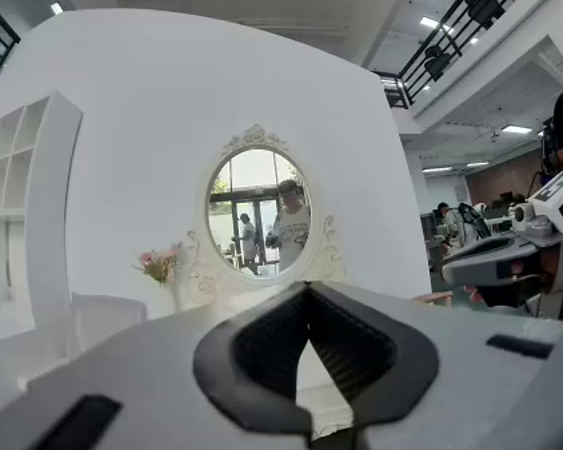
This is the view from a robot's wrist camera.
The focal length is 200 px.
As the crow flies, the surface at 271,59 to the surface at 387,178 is 37.2 inches.
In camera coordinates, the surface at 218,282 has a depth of 32.9 inches.
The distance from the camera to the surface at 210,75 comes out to 34.3 inches.
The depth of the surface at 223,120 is 33.9 inches.
